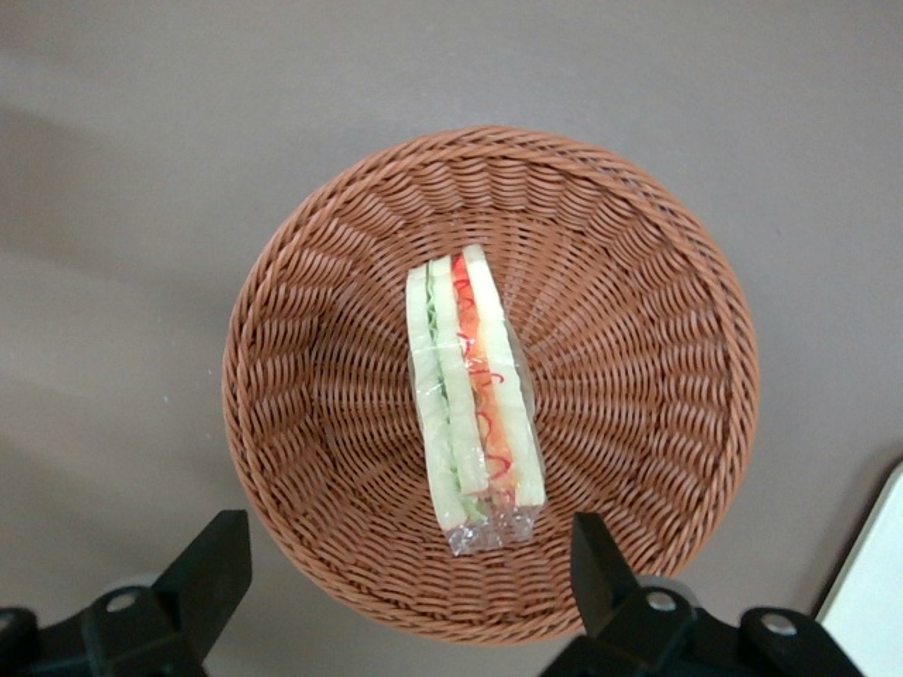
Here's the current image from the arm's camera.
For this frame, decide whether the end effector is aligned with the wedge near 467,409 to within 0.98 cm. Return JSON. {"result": false}
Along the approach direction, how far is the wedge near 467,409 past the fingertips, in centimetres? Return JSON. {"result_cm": 8.6}
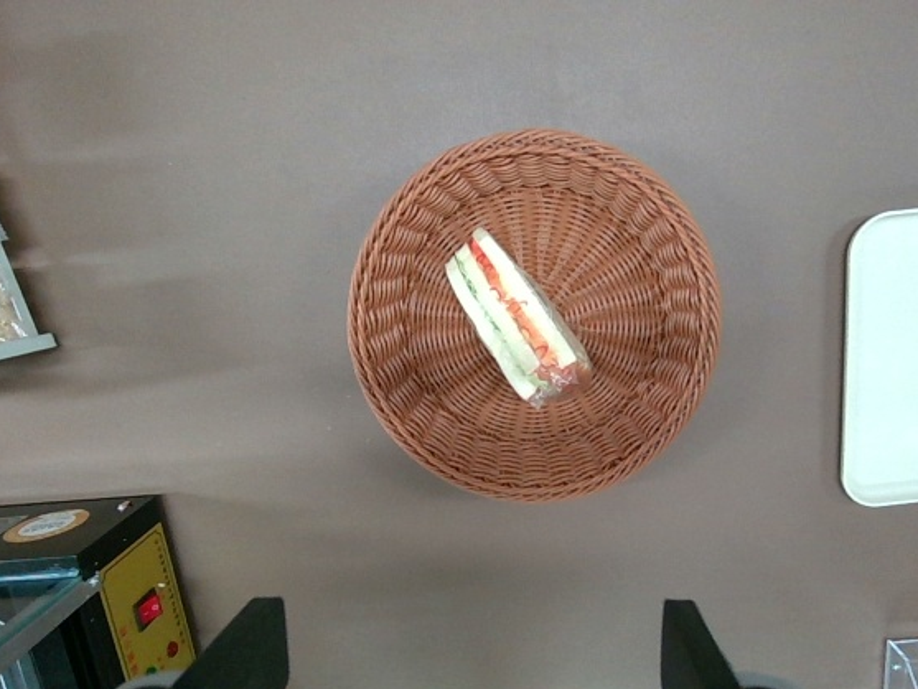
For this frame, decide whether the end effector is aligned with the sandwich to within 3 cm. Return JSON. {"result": false}
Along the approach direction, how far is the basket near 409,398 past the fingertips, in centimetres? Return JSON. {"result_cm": 38.4}
